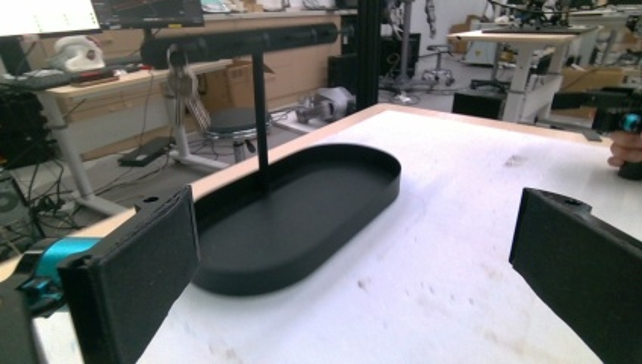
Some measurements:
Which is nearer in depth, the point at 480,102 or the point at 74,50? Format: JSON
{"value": "point at 74,50"}

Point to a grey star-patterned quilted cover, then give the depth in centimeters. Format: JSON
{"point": null, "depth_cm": null}

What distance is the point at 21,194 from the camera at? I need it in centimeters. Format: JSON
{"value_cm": 130.9}

